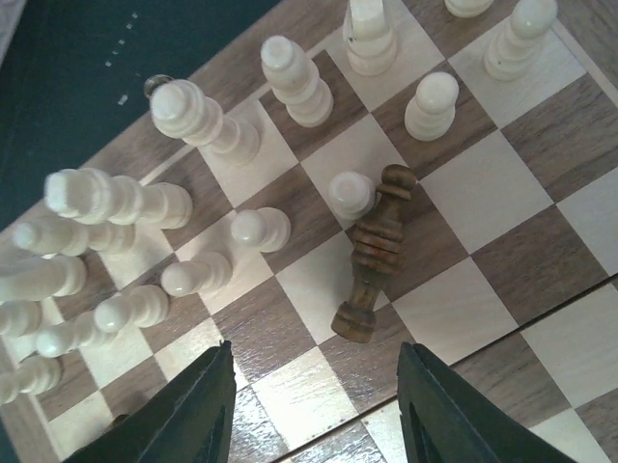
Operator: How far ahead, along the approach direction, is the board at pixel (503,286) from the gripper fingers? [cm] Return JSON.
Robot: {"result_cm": 3.2}
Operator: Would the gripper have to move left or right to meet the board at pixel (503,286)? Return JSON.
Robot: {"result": "right"}
